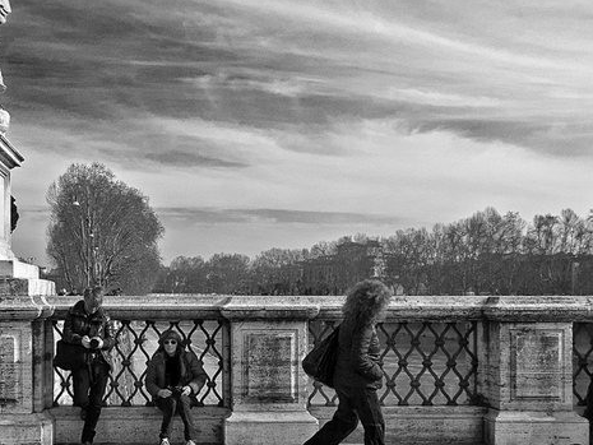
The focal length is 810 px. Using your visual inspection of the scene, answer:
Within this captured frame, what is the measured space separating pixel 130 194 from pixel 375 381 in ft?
241

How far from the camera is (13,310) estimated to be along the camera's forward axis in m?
6.66

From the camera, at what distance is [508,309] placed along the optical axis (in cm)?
717

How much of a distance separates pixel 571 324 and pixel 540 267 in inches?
2898

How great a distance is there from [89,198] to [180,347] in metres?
65.1

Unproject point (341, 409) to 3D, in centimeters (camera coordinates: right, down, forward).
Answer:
(33, 139, 602)

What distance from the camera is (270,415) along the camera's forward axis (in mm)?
6947

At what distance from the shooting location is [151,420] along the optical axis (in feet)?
23.5

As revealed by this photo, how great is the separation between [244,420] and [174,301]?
1.23m

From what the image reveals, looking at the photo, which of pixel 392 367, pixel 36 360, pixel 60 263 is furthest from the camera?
pixel 60 263

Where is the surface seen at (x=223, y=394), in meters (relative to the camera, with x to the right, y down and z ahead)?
(-0.64, 1.53, 7.24)

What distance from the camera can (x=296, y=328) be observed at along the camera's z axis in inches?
278

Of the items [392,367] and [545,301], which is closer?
[545,301]

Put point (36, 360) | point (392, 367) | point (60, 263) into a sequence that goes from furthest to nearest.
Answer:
point (60, 263), point (392, 367), point (36, 360)

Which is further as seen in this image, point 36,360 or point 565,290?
point 565,290

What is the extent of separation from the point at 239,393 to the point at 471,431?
2102mm

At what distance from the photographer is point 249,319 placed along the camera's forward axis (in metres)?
7.03

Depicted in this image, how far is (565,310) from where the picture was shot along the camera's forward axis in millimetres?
7192

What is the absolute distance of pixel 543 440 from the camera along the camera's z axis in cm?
704

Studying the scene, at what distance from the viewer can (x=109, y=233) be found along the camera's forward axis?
7072cm

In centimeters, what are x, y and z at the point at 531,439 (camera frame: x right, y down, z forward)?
(203, 188, 703)

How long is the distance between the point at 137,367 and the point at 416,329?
1928 centimetres
